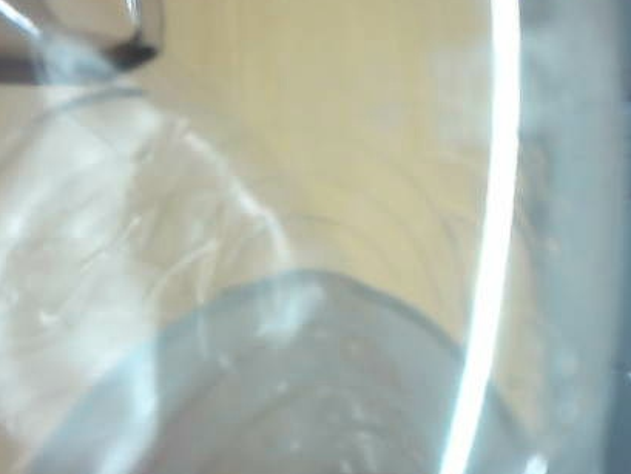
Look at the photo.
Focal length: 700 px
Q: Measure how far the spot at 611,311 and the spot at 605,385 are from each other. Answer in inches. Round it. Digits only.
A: 7
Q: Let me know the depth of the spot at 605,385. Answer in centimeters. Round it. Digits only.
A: 155
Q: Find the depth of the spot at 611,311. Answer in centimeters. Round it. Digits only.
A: 154
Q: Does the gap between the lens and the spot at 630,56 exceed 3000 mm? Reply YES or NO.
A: NO
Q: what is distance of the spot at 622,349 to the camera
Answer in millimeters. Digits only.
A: 1542
